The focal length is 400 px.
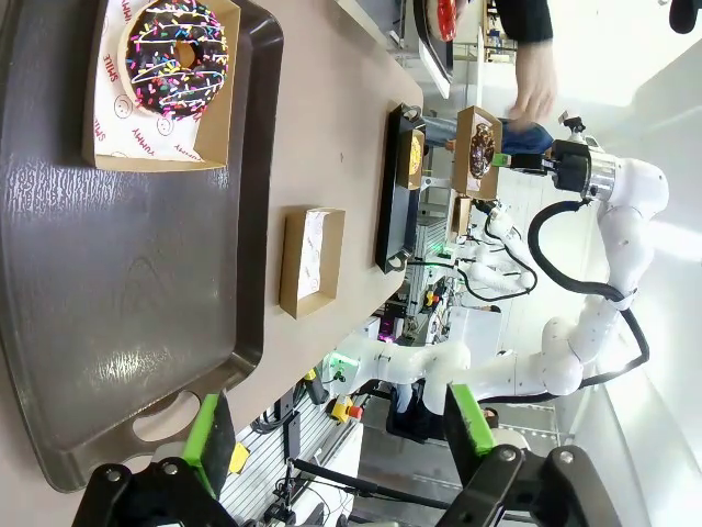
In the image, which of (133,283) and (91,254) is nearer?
(91,254)

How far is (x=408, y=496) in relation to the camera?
75.5 centimetres

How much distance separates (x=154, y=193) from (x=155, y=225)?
0.026m

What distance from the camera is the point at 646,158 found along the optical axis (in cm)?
284.3

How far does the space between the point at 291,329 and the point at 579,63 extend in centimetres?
464.2

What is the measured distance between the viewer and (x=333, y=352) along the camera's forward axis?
3.724ft

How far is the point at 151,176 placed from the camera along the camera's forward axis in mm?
280

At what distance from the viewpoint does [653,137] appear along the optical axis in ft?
8.930

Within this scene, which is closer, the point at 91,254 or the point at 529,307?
the point at 91,254

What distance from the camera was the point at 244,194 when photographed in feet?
1.295

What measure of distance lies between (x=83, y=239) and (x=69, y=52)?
12.9cm

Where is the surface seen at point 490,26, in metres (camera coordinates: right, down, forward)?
(1.682, -2.896, 3.934)

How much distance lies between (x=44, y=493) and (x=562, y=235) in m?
4.947

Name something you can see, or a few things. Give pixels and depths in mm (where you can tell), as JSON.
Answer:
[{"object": "purple donut", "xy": [177, 57], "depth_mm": 232}, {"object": "empty paper-lined cardboard box", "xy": [312, 260]}]

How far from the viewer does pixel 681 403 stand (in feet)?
5.656

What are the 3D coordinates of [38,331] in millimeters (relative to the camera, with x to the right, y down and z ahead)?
(-205, 41, 203)

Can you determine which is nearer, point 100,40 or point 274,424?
point 100,40

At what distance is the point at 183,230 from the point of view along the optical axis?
32.6 centimetres
